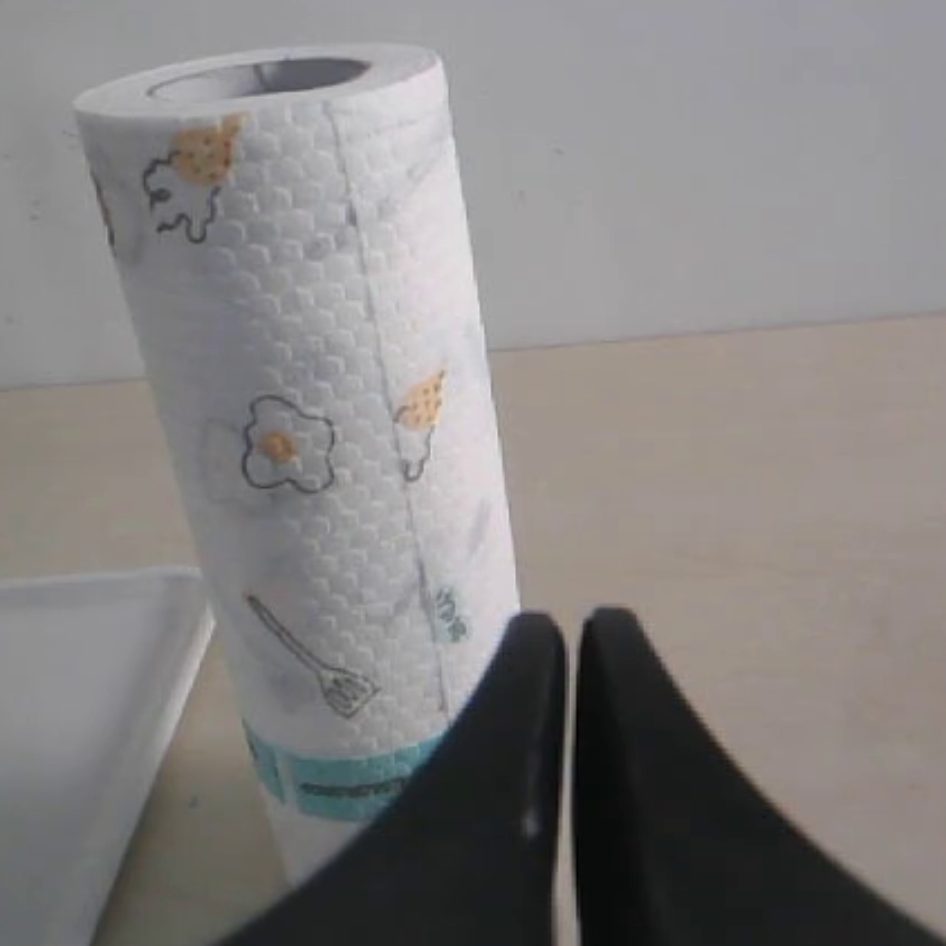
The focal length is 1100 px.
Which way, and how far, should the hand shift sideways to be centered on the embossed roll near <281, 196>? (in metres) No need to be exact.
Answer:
0.06 m left.
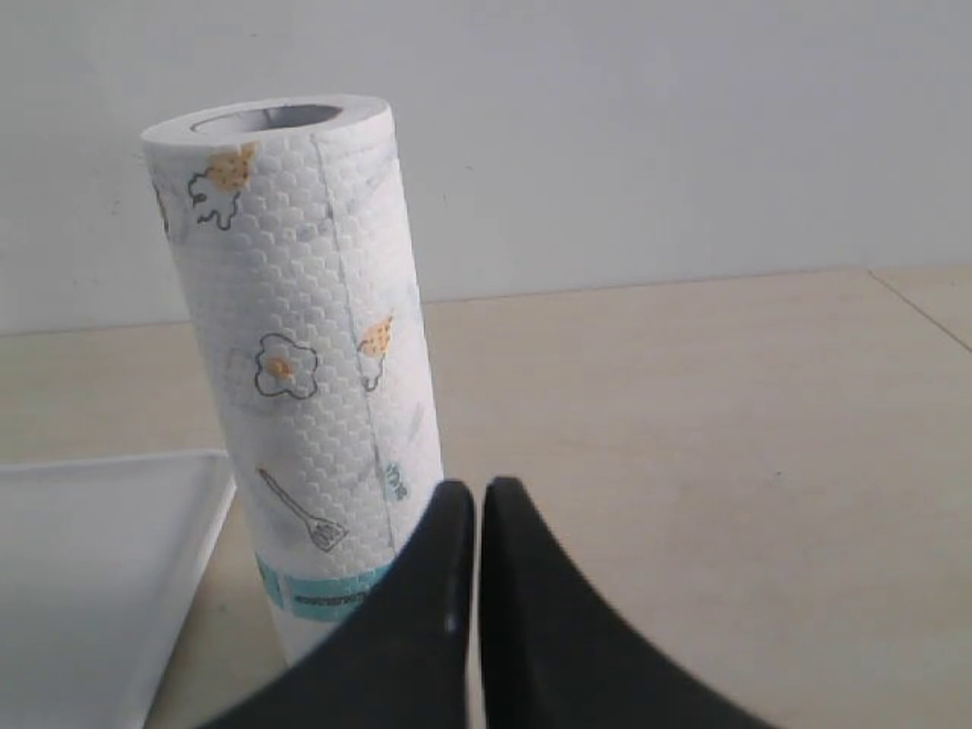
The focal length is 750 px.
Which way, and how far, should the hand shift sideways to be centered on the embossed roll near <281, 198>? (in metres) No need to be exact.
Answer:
0.06 m left.
